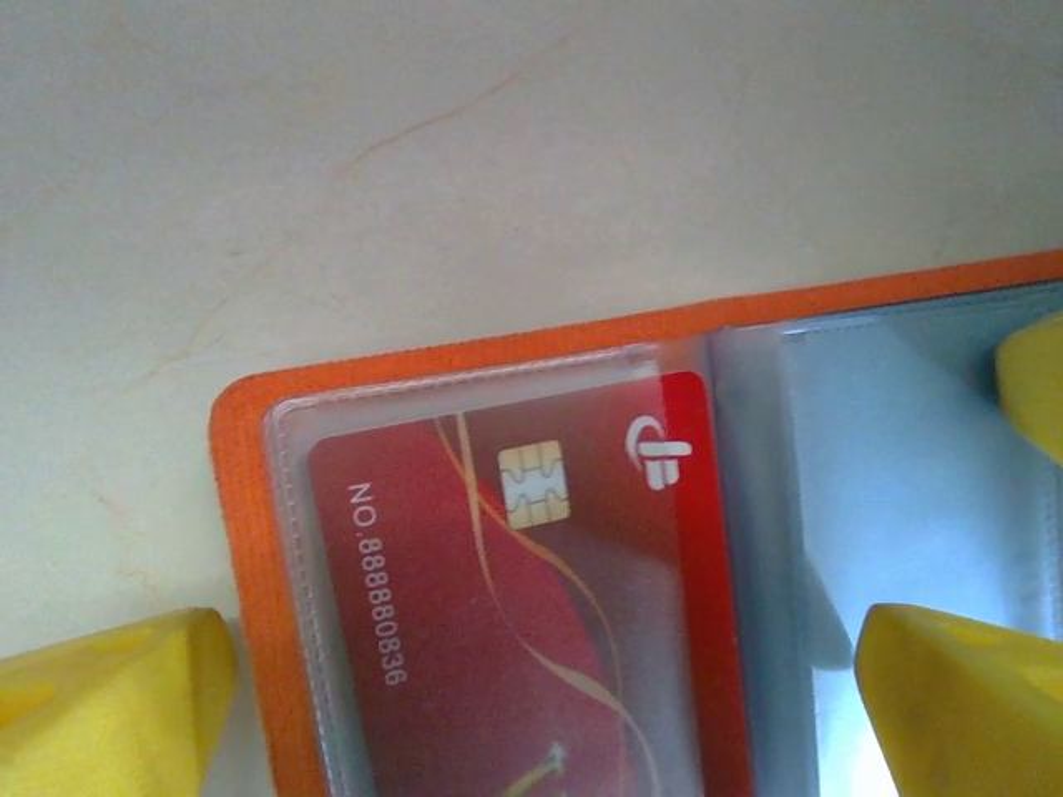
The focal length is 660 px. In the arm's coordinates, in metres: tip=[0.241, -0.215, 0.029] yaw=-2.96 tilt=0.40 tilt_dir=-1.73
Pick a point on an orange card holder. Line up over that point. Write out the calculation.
Orange card holder: at (249, 498)
Going straight down, the gripper lands at: (543, 640)
Offset right in the image ~ -0.041 m
Offset up in the image ~ 0.021 m
Image right, in the arm's axes = (cos(yaw), sin(yaw)) = (cos(-2.96), sin(-2.96)) = (-0.984, -0.181)
Image up, in the arm's axes = (-sin(yaw), cos(yaw)) = (0.181, -0.984)
Move = offset right * image right + offset up * image up = -0.041 * (-0.984, -0.181) + 0.021 * (0.181, -0.984) = (0.044, -0.013) m
Goal = tip + move = (0.241, -0.215) + (0.044, -0.013) = (0.285, -0.228) m
Distance to move = sqrt(0.044**2 + (-0.013)**2) = 0.046 m
Lined up before the move (within 0.02 m)? 0.046 >= 0.02, so no
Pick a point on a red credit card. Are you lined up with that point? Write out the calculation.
Red credit card: at (548, 615)
Going straight down, the gripper lands at: (543, 640)
Offset right in the image ~ 0.001 m
Offset up in the image ~ 0.004 m
Image right, in the arm's axes = (cos(yaw), sin(yaw)) = (cos(-2.96), sin(-2.96)) = (-0.984, -0.181)
Image up, in the arm's axes = (-sin(yaw), cos(yaw)) = (0.181, -0.984)
Move = offset right * image right + offset up * image up = 0.001 * (-0.984, -0.181) + 0.004 * (0.181, -0.984) = (0.000, -0.004) m
Goal = tip + move = (0.241, -0.215) + (0.000, -0.004) = (0.241, -0.219) m
Distance to move = sqrt(0.000**2 + (-0.004)**2) = 0.004 m
Lined up (within 0.02 m)? 0.004 < 0.02, so yes
